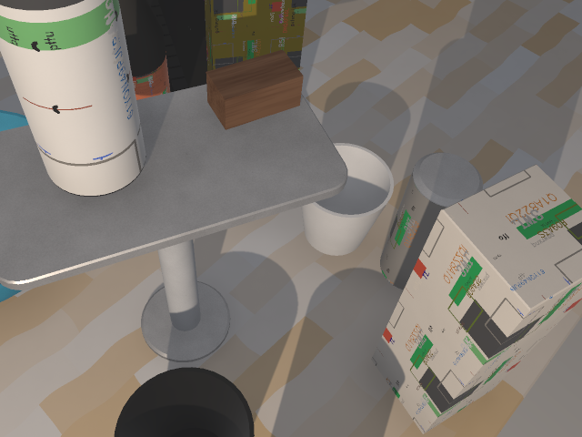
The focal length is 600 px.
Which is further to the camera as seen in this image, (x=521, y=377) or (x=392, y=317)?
(x=521, y=377)

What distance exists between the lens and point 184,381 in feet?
1.33

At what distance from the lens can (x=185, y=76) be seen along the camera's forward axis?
66.7 centimetres

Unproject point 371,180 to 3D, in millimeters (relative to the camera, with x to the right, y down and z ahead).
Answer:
(73, -34, 545)

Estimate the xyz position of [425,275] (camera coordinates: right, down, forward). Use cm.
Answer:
(8.3, 3.5, 37.3)

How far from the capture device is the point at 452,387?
15.63 inches

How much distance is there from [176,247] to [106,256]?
3.65 inches

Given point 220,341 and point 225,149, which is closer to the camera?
point 225,149

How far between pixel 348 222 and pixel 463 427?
18.5 cm

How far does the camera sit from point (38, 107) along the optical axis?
0.27 meters

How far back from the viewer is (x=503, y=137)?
0.67 meters

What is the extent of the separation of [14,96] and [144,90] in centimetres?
20.7

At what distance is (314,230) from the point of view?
532 mm

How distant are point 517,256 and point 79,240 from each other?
227mm

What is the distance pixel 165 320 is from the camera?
498 millimetres

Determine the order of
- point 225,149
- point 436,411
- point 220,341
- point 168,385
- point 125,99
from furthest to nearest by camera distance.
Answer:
point 220,341 > point 436,411 > point 168,385 > point 225,149 > point 125,99

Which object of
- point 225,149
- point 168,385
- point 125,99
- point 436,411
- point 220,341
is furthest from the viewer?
point 220,341

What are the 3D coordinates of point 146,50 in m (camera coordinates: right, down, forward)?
(-0.119, -0.138, 0.496)

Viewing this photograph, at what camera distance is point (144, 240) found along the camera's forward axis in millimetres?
309

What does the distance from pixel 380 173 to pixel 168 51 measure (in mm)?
308

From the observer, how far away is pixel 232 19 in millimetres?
500

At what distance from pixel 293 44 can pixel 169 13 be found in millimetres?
262
